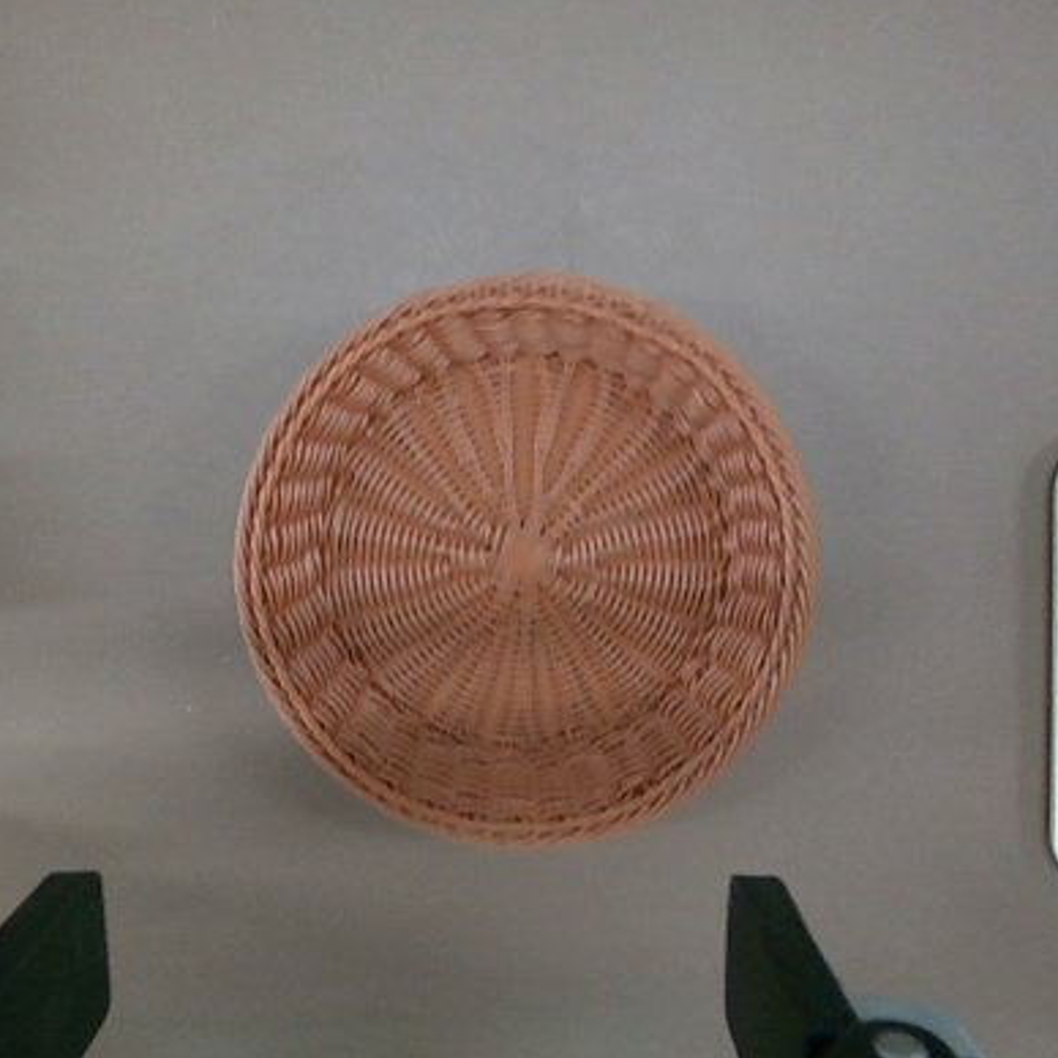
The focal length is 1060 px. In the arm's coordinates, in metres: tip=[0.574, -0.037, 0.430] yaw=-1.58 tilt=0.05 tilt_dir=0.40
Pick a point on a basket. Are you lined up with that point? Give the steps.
Basket: at (522, 557)
Where the gripper would land: (493, 558)
Error right in the picture ~ 0.015 m
Error up in the picture ~ 0.000 m
Picture right, in the arm's axes = (cos(yaw), sin(yaw)) = (cos(-1.58), sin(-1.58)) = (-0.009, -1.000)
Picture up, in the arm's axes = (-sin(yaw), cos(yaw)) = (1.000, -0.009)
Move = error right * picture right + error up * picture up = 0.015 * (-0.009, -1.000) + 0.000 * (1.000, -0.009) = (0.000, -0.015) m
New position = tip + move = (0.574, -0.037) + (0.000, -0.015) = (0.574, -0.052) m
Length of the move = sqrt(0.000**2 + (-0.015)**2) = 0.015 m
Lined up (within 0.02 m)? 0.015 < 0.02, so yes
